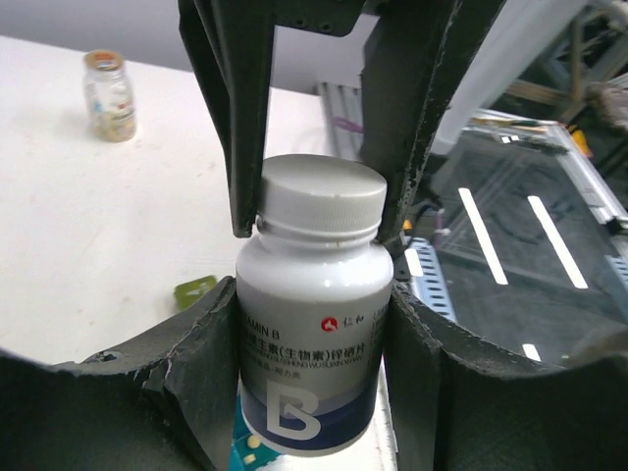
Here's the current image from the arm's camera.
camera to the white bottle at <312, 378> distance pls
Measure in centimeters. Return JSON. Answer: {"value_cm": 11.2}
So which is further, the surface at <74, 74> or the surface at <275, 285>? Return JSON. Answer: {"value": "surface at <74, 74>"}
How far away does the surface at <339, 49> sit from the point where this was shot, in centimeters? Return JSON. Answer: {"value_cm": 65.1}
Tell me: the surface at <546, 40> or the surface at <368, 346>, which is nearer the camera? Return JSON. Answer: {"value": "surface at <368, 346>"}
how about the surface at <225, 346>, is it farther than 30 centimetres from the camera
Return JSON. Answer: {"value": false}
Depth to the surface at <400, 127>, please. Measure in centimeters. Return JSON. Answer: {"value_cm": 10.4}
